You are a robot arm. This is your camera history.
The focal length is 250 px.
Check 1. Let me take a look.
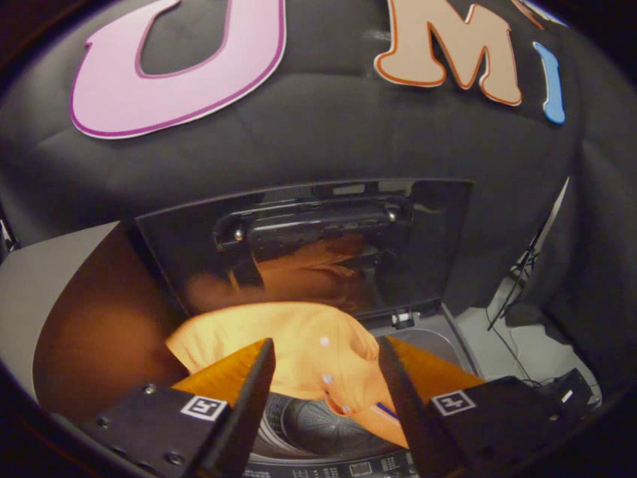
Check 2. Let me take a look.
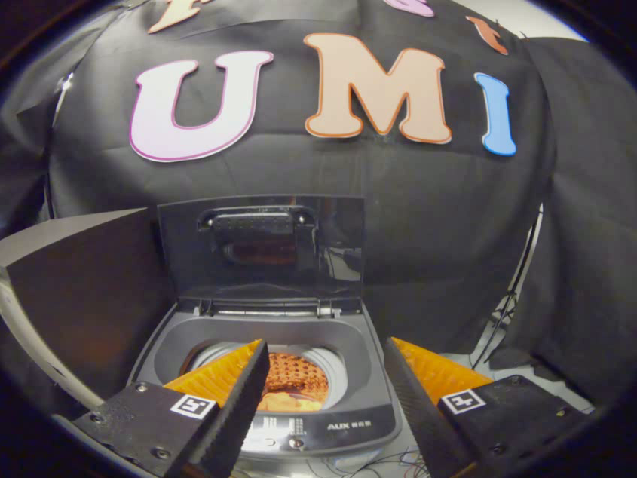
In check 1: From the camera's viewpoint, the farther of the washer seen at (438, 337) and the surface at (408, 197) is the washer seen at (438, 337).
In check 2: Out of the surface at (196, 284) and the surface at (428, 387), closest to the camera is the surface at (428, 387).
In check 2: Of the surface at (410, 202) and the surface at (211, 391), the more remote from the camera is the surface at (410, 202).
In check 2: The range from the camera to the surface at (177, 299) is 15.5 inches.
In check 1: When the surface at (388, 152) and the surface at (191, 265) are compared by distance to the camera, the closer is the surface at (191, 265).
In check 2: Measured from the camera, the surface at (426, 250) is 21.8 inches away.
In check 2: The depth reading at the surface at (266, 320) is 15.0 inches.
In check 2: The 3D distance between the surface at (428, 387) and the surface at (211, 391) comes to 3.5 inches.
